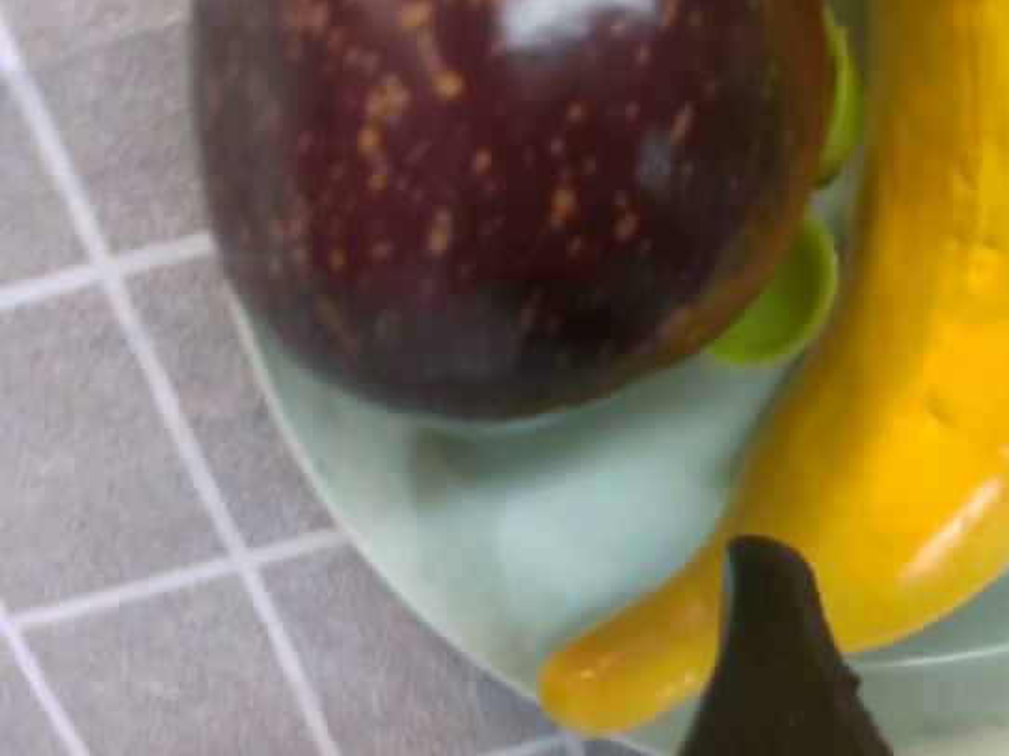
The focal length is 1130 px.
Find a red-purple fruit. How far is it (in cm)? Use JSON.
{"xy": [511, 168], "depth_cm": 9.0}
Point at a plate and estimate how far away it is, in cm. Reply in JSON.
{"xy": [514, 533], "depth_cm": 16.7}
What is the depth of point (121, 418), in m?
0.16
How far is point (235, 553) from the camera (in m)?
0.17
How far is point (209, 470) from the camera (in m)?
0.17
